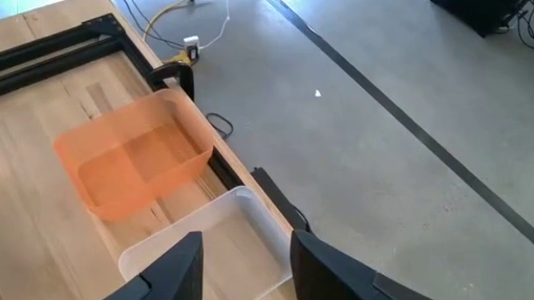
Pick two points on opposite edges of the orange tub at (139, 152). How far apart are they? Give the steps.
Actual span ≈ 13.9 cm
Edges: (117, 110), (162, 195)
Span in pixels = √((162 − 117)² + (195 − 110)²) = 96 px
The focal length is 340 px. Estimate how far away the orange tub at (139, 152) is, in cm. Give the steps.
Depth = focal length × actual span / span in pixels = 340 × 13.9 / 96 = 49.2 cm
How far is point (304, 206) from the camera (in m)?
1.472
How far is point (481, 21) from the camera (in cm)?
208.6
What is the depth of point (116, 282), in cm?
42.7
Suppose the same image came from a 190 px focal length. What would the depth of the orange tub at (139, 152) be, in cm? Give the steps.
Depth = focal length × actual span / span in pixels = 190 × 13.9 / 96 = 27.5 cm
